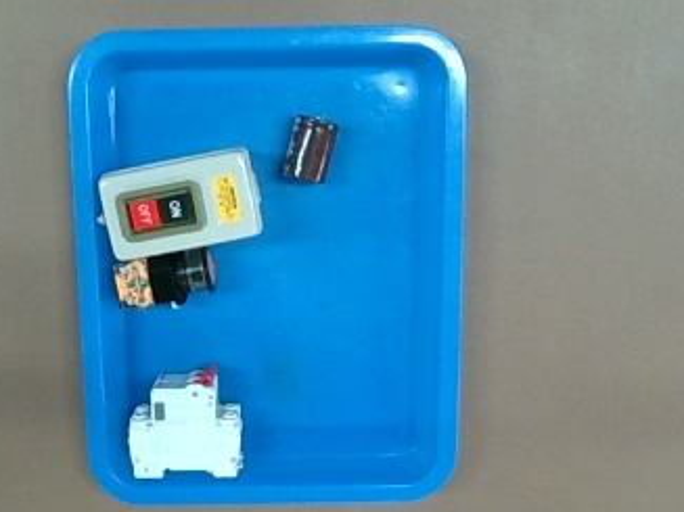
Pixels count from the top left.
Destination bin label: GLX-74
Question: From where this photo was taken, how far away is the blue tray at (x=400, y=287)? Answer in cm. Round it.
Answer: Close to 59 centimetres.

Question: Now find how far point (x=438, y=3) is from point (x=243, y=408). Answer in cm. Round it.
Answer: It's about 32 centimetres.

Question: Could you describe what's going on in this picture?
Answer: A blue tray sits on a plain brownish surface, seen from above. Inside it are a grey switch box with red and black buttons, a push-button part with an orange section, a white circuit breaker and a small dark cylinder. The right side of the tray is mostly empty.

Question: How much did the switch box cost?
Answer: I can't tell from the photo.

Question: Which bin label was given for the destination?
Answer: GLX-74

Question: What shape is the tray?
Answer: A rectangle with rounded corners.

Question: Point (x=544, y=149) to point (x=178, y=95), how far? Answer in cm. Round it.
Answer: approx 26 centimetres

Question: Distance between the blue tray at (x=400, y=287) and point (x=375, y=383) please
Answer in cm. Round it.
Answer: Roughly 7 centimetres.

